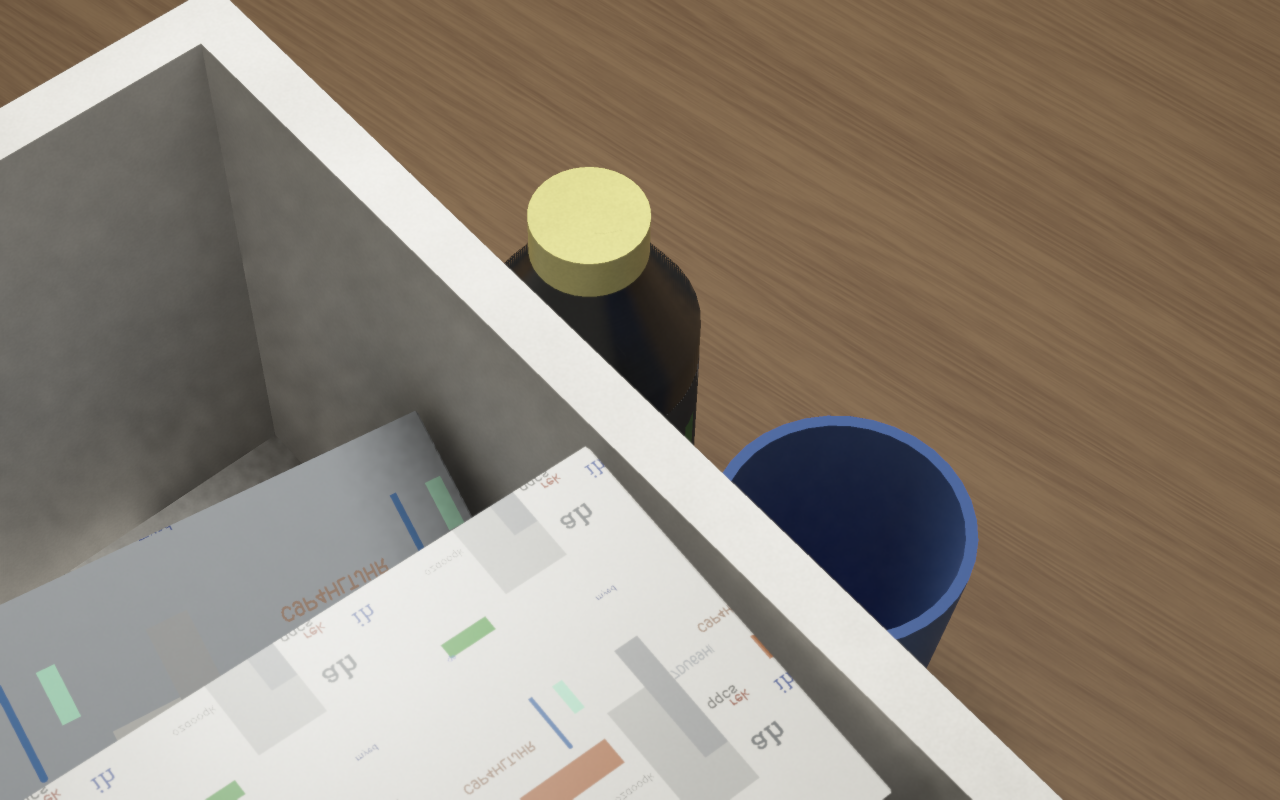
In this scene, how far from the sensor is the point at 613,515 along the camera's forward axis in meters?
0.516

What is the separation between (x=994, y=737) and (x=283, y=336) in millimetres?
257

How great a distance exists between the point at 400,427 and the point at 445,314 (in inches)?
1.77

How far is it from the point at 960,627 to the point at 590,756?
23.6cm

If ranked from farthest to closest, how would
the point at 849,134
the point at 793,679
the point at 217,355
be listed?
1. the point at 849,134
2. the point at 217,355
3. the point at 793,679

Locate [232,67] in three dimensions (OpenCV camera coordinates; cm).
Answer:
(-9.6, -7.8, 58.8)

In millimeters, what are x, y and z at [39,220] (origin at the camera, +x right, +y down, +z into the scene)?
(-143, -43, 594)

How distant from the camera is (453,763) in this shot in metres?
0.480

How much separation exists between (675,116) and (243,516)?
11.02 inches

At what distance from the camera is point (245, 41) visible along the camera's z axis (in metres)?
0.592

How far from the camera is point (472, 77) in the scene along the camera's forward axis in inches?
32.02

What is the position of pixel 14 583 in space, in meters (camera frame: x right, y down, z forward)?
(-0.172, 0.050, 0.688)

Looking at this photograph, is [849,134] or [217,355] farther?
[849,134]

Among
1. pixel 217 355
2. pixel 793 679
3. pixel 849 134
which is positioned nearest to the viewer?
pixel 793 679

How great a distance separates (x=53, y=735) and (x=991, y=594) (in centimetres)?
28.2

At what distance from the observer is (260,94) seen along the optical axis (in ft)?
1.913

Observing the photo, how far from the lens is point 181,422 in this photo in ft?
2.270

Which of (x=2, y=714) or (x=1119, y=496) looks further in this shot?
(x=1119, y=496)

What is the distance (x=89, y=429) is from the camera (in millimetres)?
664

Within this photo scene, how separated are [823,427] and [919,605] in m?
0.059

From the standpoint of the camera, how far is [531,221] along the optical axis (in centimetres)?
60.4

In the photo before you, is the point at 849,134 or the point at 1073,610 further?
the point at 849,134

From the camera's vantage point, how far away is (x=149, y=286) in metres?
0.641
